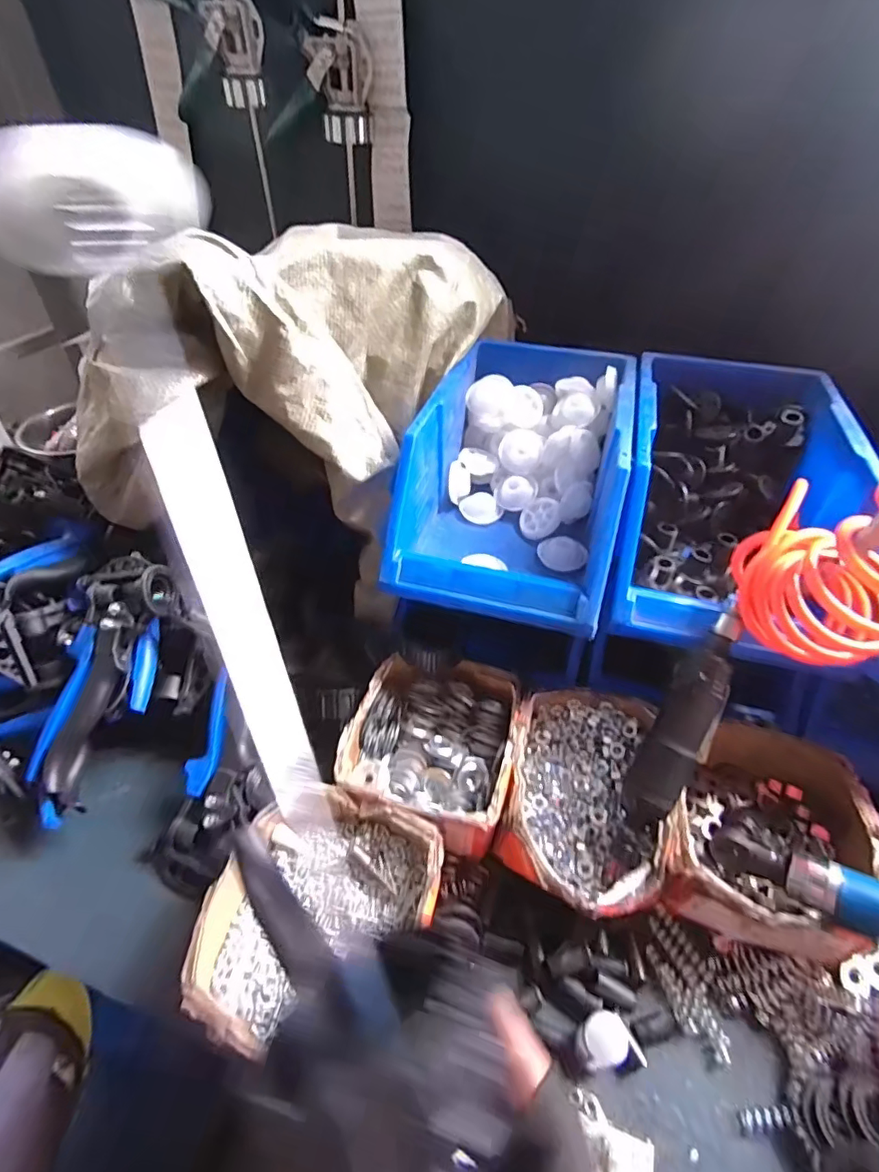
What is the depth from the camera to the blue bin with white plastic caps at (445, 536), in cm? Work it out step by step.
Edges: (540, 345), (482, 617)
Physical size across the view: about 28.9 cm
Size in the image = sqrt((540 - 482)^2 + (617 - 345)^2) = 278 px
Focal length: about 540 px
Distance from the camera = focal length * physical size / size in the image = 540 * 28.9 / 278 = 56.1 cm
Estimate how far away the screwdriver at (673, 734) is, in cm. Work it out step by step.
Edges: (736, 616), (633, 830)
Physical size across the view: about 18.9 cm
Size in the image = sqrt((736 - 633)^2 + (830 - 616)^2) = 237 px
Distance from the camera = focal length * physical size / size in the image = 540 * 18.9 / 237 = 43.1 cm
